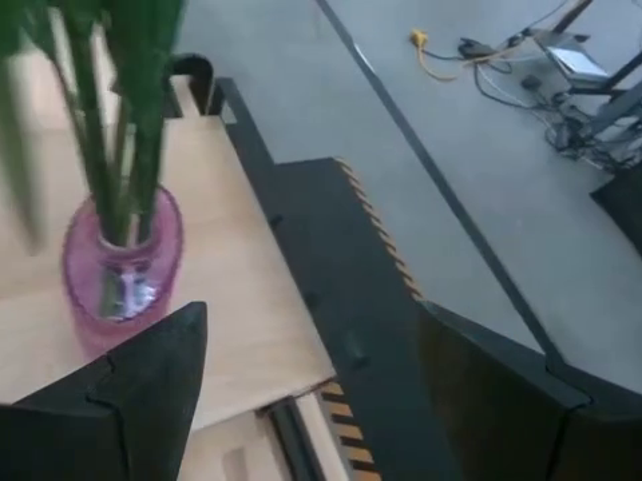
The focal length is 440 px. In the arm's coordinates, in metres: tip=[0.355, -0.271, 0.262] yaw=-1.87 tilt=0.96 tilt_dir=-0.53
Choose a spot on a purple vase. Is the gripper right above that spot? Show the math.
Purple vase: pixel (141, 266)
Spot straight below the gripper: (208, 413)
Offset right in the picture ≈ -0.043 m
Offset up in the picture ≈ 0.036 m
Picture right, in the arm's axes = (cos(yaw), sin(yaw)) = (cos(-1.87), sin(-1.87)) = (-0.295, -0.956)
Picture up, in the arm's axes = (-sin(yaw), cos(yaw)) = (0.956, -0.295)
Move = offset right × picture right + offset up × picture up = -0.043 × (-0.295, -0.956) + 0.036 × (0.956, -0.295) = (0.047, 0.030) m
New position = tip + move = (0.355, -0.271) + (0.047, 0.030) = (0.402, -0.241) m
Distance to move = √(0.047² + 0.030²) = 0.056 m
Lined up (within 0.02 m)? 0.056 ≥ 0.02, so no
